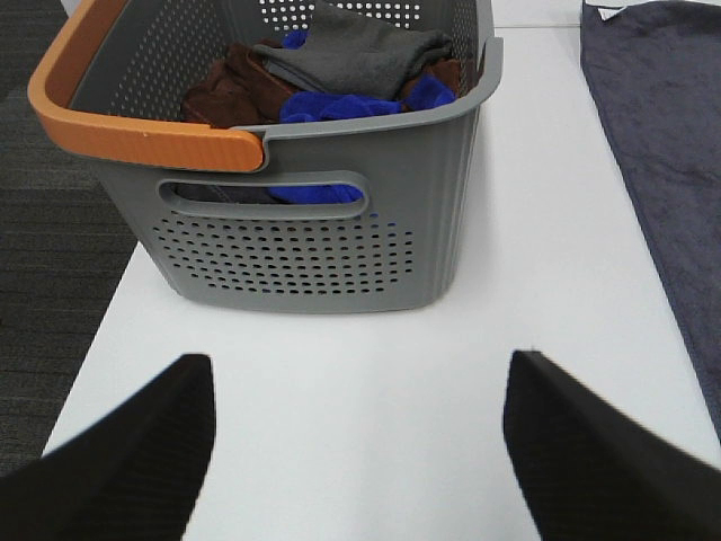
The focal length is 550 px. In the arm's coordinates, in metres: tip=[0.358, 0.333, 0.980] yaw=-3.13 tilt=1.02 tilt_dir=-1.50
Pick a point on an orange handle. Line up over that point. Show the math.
Orange handle: pixel (124, 130)
Where the gripper would land: below the image
Gap right in the image ~ -0.120 m
Gap up in the image ~ 0.166 m
Image right, in the arm's axes = (cos(yaw), sin(yaw)) = (cos(-3.13), sin(-3.13)) = (-1.000, -0.012)
Image up, in the arm's axes = (-sin(yaw), cos(yaw)) = (0.012, -1.000)
Move = gap right * image right + gap up * image up = -0.120 * (-1.000, -0.012) + 0.166 * (0.012, -1.000) = (0.122, -0.165) m
Goal = tip + move = (0.358, 0.333) + (0.122, -0.165) = (0.480, 0.168) m
Length of the move = sqrt(0.122**2 + (-0.165)**2) = 0.205 m
Lined up to begin with (within 0.02 m)? 0.205 >= 0.02, so no
